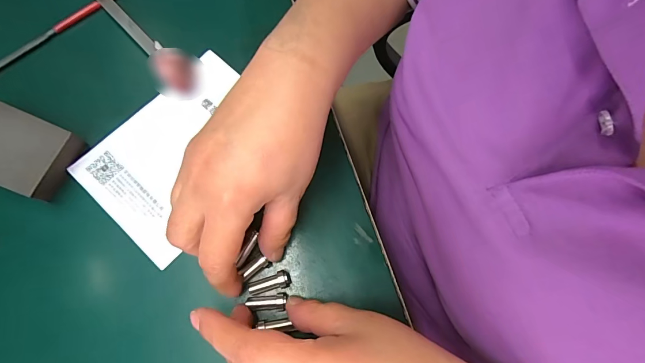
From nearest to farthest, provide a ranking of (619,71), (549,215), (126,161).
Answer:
(619,71), (549,215), (126,161)

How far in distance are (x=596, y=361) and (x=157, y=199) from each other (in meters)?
0.271

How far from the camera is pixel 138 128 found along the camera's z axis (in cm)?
26.9

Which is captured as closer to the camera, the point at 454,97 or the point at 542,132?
the point at 542,132

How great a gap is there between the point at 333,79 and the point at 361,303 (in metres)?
0.145

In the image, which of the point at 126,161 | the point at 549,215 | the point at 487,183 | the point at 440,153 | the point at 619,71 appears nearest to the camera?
the point at 619,71

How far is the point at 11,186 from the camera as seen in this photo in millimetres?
233

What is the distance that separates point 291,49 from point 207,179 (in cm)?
8.2

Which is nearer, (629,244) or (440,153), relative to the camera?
(629,244)

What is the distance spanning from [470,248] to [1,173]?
29.7 centimetres

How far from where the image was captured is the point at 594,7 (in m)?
0.150

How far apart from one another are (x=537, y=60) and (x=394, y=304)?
0.167 metres

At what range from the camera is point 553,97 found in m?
0.185

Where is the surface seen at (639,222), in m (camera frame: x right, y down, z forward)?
(0.133, 0.017, 0.150)

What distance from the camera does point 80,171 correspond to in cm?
26.1

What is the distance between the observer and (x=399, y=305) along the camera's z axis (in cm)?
23.8

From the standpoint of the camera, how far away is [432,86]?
22.8 cm

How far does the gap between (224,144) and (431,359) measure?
0.147 metres

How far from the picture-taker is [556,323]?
0.175 m

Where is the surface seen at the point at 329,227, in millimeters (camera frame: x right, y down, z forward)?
(5, 33, 251)

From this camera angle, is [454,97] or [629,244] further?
[454,97]

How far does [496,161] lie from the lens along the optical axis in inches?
7.84

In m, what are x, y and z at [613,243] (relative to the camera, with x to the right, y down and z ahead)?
(0.128, 0.027, 0.157)
